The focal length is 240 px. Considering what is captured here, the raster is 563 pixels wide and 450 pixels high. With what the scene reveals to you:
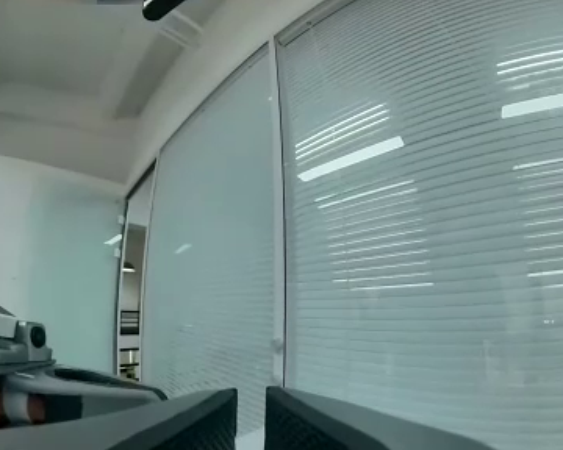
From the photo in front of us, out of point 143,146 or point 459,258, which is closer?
point 459,258

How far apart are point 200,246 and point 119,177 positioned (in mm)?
2328

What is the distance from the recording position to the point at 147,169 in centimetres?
203.0

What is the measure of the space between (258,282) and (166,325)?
2.511 feet

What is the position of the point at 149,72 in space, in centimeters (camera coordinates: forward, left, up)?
(239.4, 146.6, 186.3)

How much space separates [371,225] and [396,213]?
0.067 metres

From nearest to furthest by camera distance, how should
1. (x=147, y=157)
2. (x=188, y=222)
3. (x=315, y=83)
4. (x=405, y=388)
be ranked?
(x=405, y=388) < (x=315, y=83) < (x=188, y=222) < (x=147, y=157)

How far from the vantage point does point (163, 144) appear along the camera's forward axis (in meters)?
1.784

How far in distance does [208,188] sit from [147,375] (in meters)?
1.288

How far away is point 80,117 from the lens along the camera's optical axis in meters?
2.368

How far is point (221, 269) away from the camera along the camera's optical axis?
91.2 cm

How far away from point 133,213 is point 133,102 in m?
1.513

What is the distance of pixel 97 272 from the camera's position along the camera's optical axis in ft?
6.780

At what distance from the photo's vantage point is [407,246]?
0.508 m

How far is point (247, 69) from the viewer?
118.6cm

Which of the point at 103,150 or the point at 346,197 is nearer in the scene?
the point at 346,197

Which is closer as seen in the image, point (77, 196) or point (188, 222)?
point (188, 222)

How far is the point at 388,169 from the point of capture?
0.585m

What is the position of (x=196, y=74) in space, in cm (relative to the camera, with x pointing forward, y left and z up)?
(165.6, 61.1, 117.8)

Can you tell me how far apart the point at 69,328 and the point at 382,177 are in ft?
9.381

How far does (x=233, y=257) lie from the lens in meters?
0.882

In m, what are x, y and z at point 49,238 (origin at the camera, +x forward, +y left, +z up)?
(1.779, 2.349, -0.010)

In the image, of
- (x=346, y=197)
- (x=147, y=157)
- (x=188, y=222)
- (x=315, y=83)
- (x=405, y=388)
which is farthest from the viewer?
(x=147, y=157)
